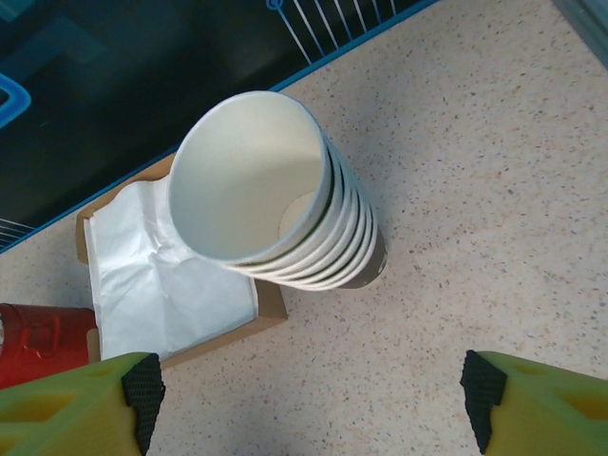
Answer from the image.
Prompt: How far is the top cup at (250, 180) from the end effector fingertips? Tell me briefly.
Response: About 15.3 centimeters from the top cup at (250, 180).

